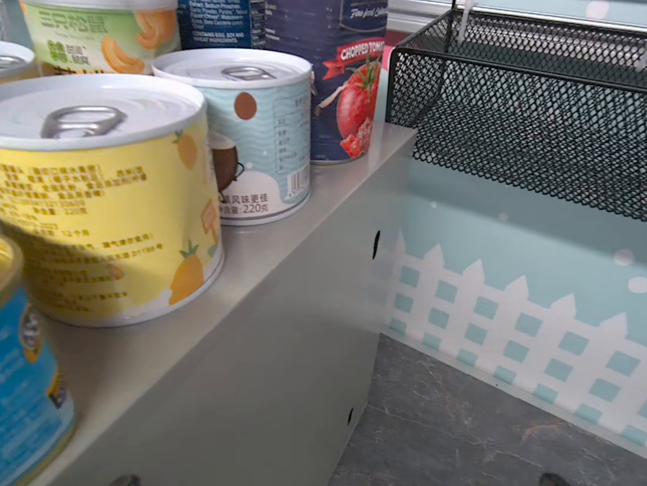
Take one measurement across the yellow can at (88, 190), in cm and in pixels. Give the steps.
Real span ≈ 9.4 cm
Endpoints: (72, 77), (108, 325)
Span in the image = sqrt((108 - 72)^2 + (325 - 77)^2) = 251 px
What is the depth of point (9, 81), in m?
0.158
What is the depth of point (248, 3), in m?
0.259
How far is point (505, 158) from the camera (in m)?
0.314
